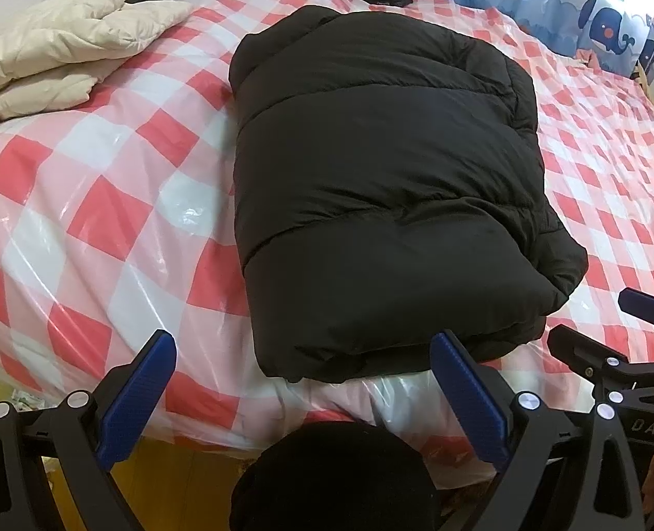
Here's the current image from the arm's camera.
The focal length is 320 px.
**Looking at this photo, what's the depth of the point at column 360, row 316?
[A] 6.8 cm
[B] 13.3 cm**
B

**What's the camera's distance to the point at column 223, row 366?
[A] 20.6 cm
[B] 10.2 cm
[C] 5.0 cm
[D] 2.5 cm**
A

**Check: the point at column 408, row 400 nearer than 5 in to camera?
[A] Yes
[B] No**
B

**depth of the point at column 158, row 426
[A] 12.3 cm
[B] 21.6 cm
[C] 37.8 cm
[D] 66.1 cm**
B

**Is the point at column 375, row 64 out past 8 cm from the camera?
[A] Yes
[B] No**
A

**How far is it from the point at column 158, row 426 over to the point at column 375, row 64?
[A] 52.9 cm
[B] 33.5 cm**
B

